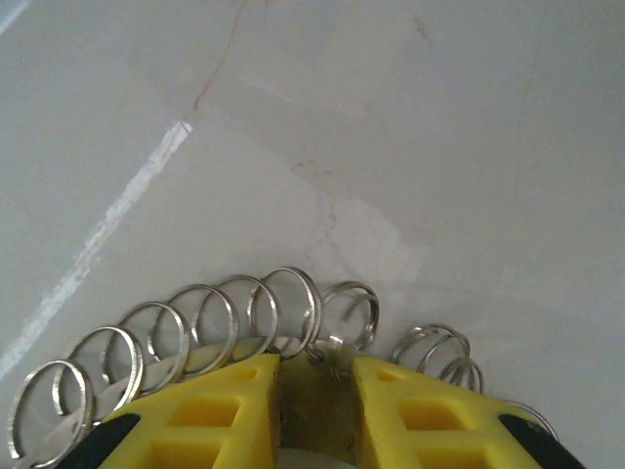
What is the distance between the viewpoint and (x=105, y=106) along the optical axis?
4.14 inches

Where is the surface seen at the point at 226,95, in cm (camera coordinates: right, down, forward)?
(-2.4, -4.0, 11.0)

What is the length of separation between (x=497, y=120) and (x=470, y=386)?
8.2 cm

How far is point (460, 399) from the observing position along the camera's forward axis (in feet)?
0.226

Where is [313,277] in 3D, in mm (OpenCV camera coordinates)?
(1, 12, 107)

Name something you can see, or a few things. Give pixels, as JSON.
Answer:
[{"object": "keyring", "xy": [232, 318]}]

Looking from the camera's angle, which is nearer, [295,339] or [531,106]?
[295,339]

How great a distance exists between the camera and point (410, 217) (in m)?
0.113

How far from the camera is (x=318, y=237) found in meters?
0.108

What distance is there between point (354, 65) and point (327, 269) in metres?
0.063

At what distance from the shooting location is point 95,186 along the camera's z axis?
102 millimetres

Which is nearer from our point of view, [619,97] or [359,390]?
[359,390]

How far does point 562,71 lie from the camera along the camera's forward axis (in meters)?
0.128

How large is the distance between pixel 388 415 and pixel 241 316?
0.166 ft

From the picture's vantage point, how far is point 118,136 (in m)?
0.105

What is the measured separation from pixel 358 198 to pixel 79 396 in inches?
3.52

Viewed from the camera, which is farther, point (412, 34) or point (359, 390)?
point (412, 34)

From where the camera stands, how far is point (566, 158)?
0.123m
